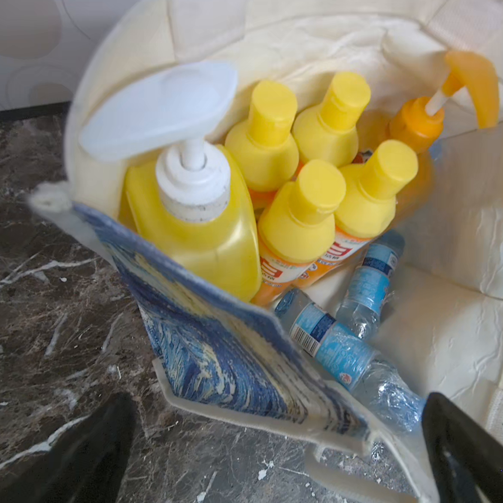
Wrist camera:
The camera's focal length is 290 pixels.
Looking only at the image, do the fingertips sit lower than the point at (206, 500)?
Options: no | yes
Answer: no
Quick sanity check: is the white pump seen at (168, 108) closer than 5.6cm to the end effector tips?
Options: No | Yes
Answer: No
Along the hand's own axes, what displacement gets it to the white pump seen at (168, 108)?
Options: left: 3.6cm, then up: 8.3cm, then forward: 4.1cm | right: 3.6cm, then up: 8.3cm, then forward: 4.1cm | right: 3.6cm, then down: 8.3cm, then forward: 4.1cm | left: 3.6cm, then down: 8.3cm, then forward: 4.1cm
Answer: left: 3.6cm, then up: 8.3cm, then forward: 4.1cm
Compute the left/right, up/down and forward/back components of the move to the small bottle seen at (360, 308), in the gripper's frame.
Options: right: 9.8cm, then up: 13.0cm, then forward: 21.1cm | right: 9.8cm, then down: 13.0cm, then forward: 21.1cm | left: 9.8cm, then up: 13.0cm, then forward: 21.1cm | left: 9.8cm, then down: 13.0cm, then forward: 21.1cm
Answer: right: 9.8cm, then down: 13.0cm, then forward: 21.1cm
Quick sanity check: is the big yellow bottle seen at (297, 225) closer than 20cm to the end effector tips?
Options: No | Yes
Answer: Yes
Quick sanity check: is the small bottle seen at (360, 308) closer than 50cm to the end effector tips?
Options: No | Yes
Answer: Yes
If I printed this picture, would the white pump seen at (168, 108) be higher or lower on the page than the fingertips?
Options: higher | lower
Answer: higher
